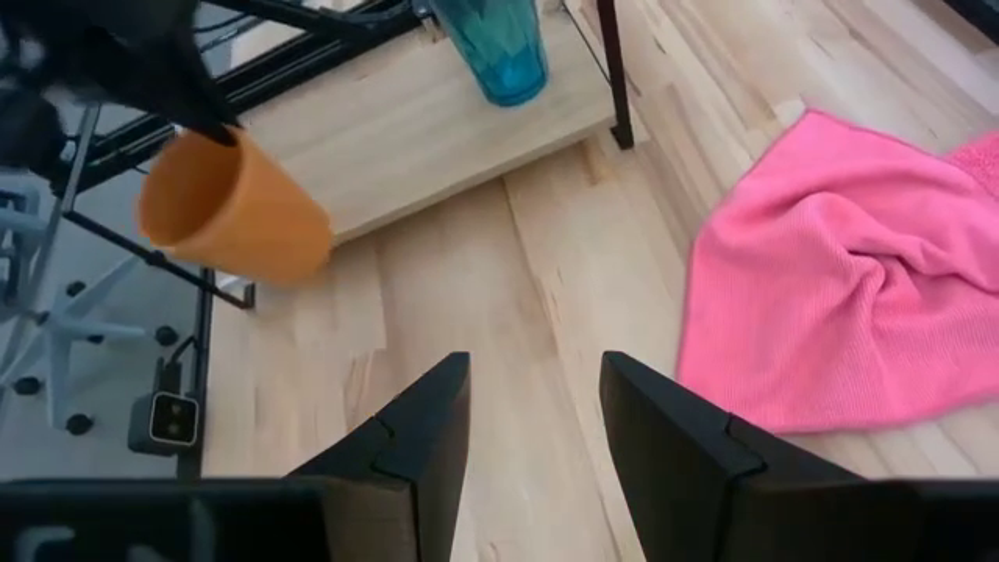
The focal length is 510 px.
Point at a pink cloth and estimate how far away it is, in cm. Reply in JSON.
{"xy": [840, 330], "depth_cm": 30.8}
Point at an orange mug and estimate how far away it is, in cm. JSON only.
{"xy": [230, 217], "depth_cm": 28.3}
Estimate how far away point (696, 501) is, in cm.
6.7
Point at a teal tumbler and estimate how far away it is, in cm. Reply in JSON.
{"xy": [490, 25], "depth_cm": 38.2}
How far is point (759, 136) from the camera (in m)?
0.411
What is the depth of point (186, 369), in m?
0.489
